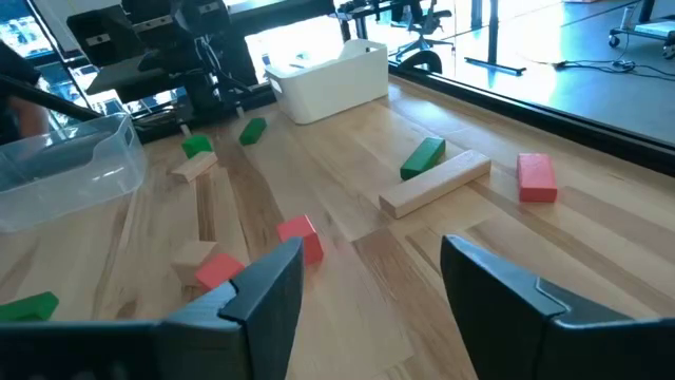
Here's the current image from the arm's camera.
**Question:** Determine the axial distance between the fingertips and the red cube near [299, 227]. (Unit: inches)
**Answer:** 6.6

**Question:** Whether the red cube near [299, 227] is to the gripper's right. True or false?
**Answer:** False.

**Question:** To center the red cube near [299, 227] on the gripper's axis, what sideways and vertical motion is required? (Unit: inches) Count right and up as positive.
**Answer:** (-2.0, -3.0)

